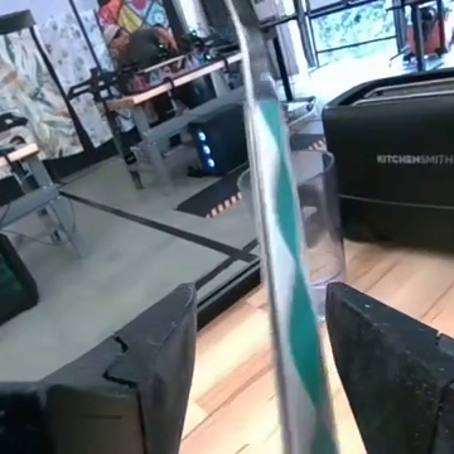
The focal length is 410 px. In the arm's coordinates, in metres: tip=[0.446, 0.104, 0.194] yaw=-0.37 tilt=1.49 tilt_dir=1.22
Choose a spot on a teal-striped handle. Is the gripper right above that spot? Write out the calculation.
Teal-striped handle: at (281, 264)
Going straight down, the gripper lands at: (261, 302)
Error right in the picture ≈ 0.007 m
Error up in the picture ≈ 0.004 m
Picture right, in the arm's axes = (cos(yaw), sin(yaw)) = (cos(-0.37), sin(-0.37)) = (0.932, -0.362)
Picture up, in the arm's axes = (-sin(yaw), cos(yaw)) = (0.362, 0.932)
Move = error right · picture right + error up · picture up = 0.007 · (0.932, -0.362) + 0.004 · (0.362, 0.932) = (0.008, 0.001) m
Goal = tip + move = (0.446, 0.104) + (0.008, 0.001) = (0.454, 0.105) m
Length of the move = √(0.008² + 0.001²) = 0.008 m
Lined up (within 0.02 m)? 0.008 < 0.02, so yes
